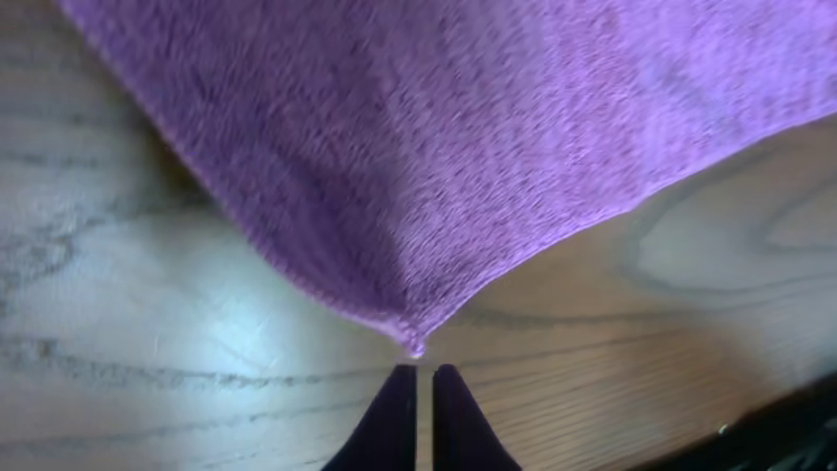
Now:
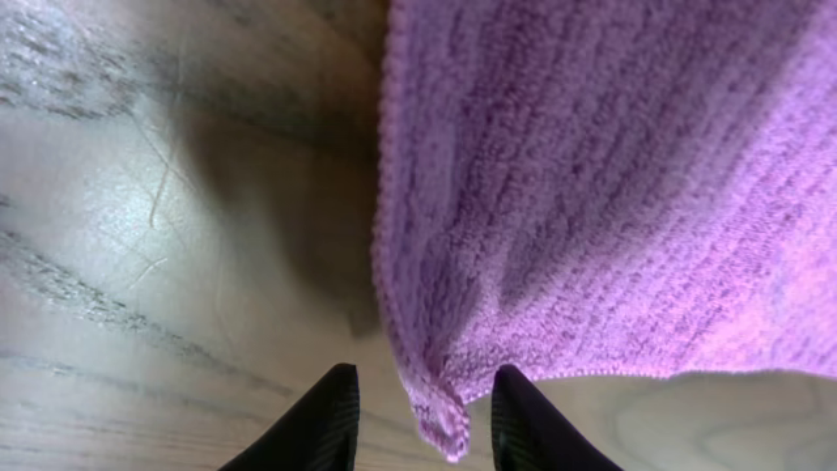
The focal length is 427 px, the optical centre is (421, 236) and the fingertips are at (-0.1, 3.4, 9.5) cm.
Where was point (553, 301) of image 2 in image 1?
[462, 205]
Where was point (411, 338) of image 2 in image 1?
[357, 294]
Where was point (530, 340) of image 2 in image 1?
[473, 244]
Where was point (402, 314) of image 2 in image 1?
[333, 282]
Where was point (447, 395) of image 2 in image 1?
[413, 328]
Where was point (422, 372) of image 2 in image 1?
[389, 315]
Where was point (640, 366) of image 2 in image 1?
[599, 213]
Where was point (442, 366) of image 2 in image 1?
[406, 301]
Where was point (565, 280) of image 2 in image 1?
[456, 185]
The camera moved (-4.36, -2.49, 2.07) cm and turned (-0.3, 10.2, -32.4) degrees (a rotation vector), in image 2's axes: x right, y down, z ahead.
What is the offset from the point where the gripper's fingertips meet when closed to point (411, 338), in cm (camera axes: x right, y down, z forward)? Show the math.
In image 1: (357, 294)
Lens distortion: small
Without the rotation = (357, 294) rotated by (0.3, -10.2, 32.4) degrees = (258, 228)
Parallax in x = 258 − 411 = -153 px
Pixels from centre = 258 − 421 = -163 px
Depth = (focal length × move right − pixels from centre × move ahead) / parallax = (427 × (-4.36) − (-163) × 2.07) / (-153) = (-1861.72 − (-337.41)) / (-153) = -1524.31 / (-153) = 10.0 cm
Right of the camera = (x − centre x) × depth / focal length = (411 − 421) × 10.0 / 427 = -0.2 cm
Down from the camera = (y − centre y) × depth / focal length = (338 − 236) × 10.0 / 427 = 2.4 cm
From the fingertips = (right, down, depth) − fingertips = (-0.2, 2.4, 10.0) − (-0.1, 3.4, 9.5) = (-0.1, -1.0, 0.5) cm
Would the fingertips close on that exact spot? maybe
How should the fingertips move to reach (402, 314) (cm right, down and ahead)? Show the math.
In image 1: (333, 282)
Lens distortion: small
Without the rotation = (333, 282) rotated by (0.3, -10.2, 32.4) degrees = (243, 203)
Parallax in x = 243 − 402 = -159 px
Pixels from centre = 243 − 421 = -178 px
Depth = (focal length × move right − pixels from centre × move ahead) / parallax = (427 × (-4.36) − (-178) × 2.07) / (-159) = (-1861.72 − (-368.46)) / (-159) = -1493.26 / (-159) = 9.4 cm
Right of the camera = (x − centre x) × depth / focal length = (402 − 421) × 9.4 / 427 = -0.4 cm
Down from the camera = (y − centre y) × depth / focal length = (314 − 236) × 9.4 / 427 = 1.7 cm
From the fingertips = (right, down, depth) − fingertips = (-0.4, 1.7, 9.4) − (-0.1, 3.4, 9.5) = (-0.3, -1.7, -0.1) cm
Would the fingertips close on that exact spot? maybe
